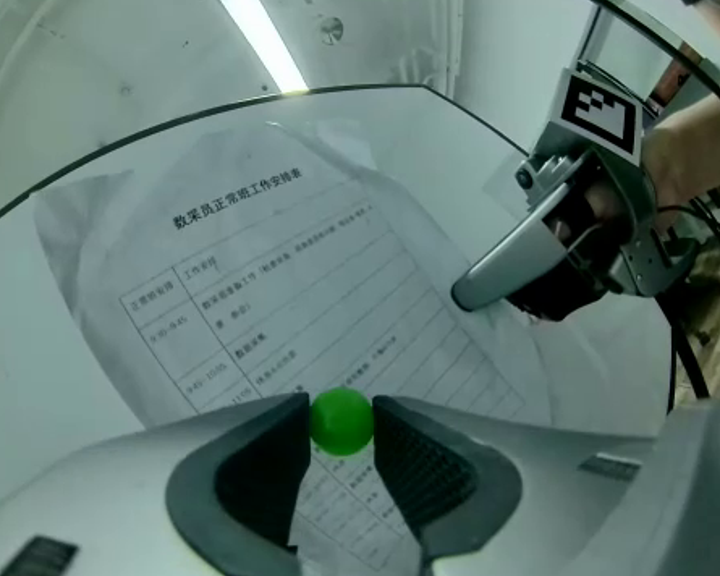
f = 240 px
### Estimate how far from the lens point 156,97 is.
roughly 113.3 centimetres

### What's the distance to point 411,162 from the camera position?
roughly 31.3 centimetres

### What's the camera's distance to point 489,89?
roughly 205.7 centimetres

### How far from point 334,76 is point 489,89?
roughly 169.3 centimetres

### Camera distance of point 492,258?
roughly 14.9 centimetres

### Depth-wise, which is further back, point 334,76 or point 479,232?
point 334,76

